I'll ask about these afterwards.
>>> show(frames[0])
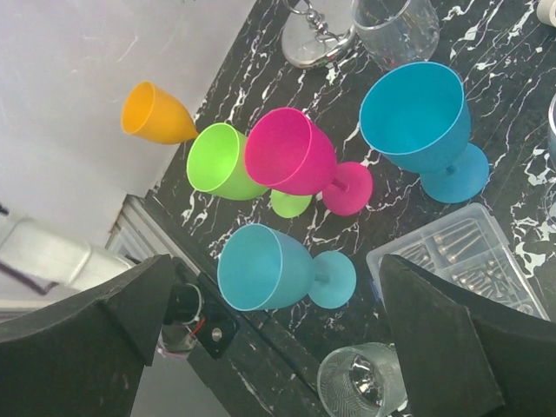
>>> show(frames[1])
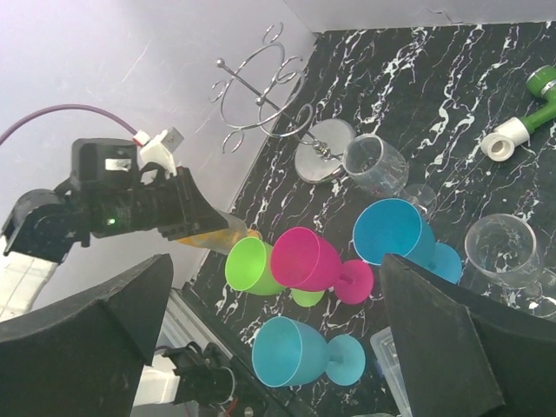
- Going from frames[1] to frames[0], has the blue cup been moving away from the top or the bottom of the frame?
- The bottom.
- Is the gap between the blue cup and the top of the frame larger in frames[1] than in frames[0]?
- Yes.
